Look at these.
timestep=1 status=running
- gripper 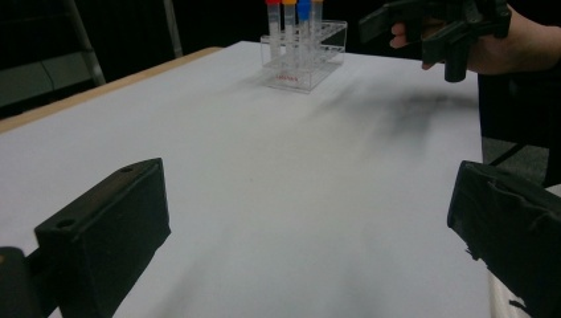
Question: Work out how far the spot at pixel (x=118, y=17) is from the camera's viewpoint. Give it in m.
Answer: 2.07

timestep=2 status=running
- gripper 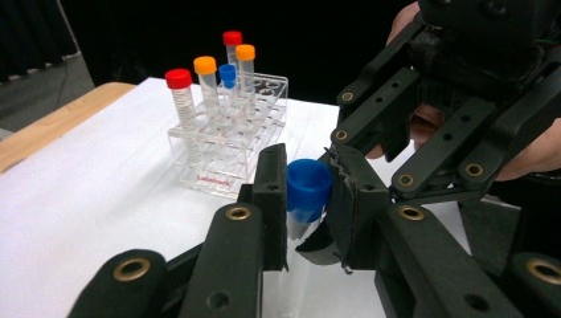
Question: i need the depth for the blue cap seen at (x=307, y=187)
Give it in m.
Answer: 0.09

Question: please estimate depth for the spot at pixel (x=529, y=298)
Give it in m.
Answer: 0.05

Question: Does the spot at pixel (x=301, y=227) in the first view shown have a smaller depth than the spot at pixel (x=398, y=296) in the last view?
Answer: No

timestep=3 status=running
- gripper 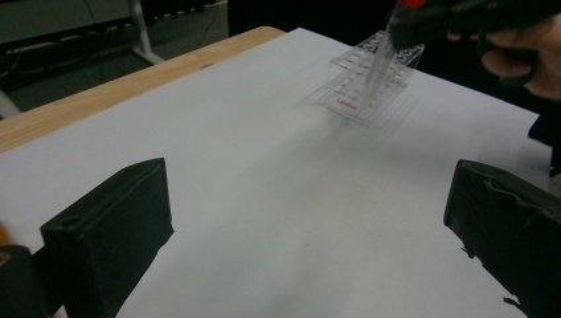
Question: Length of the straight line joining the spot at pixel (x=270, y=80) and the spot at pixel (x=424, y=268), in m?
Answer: 0.34

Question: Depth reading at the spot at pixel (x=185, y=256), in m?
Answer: 0.24

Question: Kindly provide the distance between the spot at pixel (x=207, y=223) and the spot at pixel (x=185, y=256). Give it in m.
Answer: 0.04

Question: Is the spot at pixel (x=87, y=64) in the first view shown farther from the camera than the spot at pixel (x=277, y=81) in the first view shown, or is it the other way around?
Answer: spot at pixel (x=87, y=64) in the first view shown

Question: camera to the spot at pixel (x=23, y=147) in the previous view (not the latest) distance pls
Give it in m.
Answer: 0.39

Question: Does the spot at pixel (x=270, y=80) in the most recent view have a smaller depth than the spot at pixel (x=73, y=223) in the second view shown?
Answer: No

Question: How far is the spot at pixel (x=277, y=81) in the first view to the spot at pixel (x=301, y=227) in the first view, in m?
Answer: 0.29

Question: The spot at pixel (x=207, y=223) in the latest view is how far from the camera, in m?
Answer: 0.27

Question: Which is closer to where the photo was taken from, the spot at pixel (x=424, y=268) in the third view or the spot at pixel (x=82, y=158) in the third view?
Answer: spot at pixel (x=424, y=268) in the third view

